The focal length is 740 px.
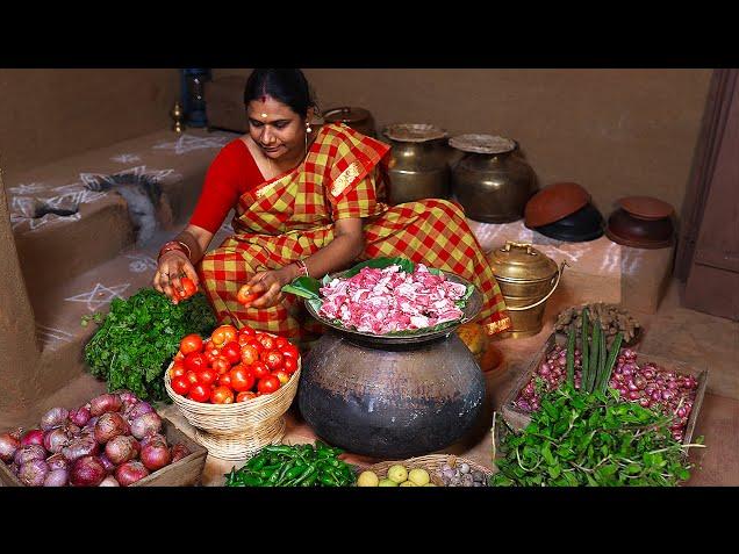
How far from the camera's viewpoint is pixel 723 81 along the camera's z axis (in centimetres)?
456

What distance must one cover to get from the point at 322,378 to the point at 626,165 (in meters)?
3.23

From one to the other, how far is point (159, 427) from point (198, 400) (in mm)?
182

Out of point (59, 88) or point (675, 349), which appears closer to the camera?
point (675, 349)

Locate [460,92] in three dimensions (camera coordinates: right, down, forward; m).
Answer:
(0.70, -1.42, 5.65)

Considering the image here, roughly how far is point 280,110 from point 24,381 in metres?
1.67

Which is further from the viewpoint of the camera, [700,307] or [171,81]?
[171,81]

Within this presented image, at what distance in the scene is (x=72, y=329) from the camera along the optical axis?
361 cm

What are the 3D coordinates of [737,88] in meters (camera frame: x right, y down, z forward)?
(2.09, -1.07, 4.18)

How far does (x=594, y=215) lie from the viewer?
5.04 m

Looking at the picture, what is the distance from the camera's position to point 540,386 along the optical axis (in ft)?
10.2

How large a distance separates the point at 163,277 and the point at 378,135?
3.26 m

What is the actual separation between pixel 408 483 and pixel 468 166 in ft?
9.82

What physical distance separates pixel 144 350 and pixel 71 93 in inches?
106

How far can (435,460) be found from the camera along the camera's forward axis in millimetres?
2863

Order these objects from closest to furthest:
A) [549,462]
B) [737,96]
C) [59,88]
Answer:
1. [549,462]
2. [737,96]
3. [59,88]

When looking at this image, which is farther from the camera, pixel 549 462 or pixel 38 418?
pixel 38 418

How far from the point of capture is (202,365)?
3.01 meters

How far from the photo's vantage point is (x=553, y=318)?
4515 millimetres

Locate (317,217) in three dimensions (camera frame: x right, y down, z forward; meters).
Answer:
(-0.26, -0.29, 3.64)

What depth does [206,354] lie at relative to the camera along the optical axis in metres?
3.06

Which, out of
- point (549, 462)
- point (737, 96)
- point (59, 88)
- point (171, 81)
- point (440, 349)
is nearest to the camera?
point (549, 462)

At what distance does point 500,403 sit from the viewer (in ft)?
11.8
